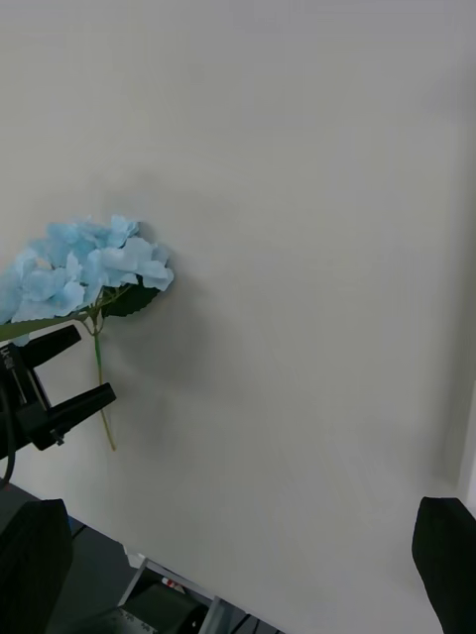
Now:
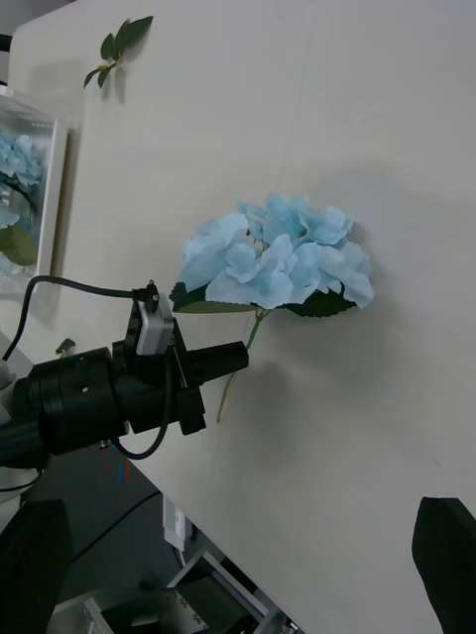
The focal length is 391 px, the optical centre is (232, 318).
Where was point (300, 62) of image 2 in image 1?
[81, 82]
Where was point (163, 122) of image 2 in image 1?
out of view
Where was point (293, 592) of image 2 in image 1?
[203, 567]
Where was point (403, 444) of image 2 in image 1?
[245, 404]
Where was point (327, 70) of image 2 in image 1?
[104, 87]
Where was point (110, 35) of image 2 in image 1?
out of view
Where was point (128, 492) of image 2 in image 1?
[82, 532]
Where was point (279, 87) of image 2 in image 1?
[69, 108]
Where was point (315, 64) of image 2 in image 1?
[93, 82]
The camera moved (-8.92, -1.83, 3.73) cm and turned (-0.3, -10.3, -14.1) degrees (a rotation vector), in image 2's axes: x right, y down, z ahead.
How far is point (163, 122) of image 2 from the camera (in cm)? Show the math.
Same point in image 1: out of view, so can't triangulate
Estimated depth: about 54.4 cm
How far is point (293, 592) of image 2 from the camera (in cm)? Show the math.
Same point in image 1: (203, 567)
Lens distortion: too large to triangulate
Estimated depth: about 42.1 cm
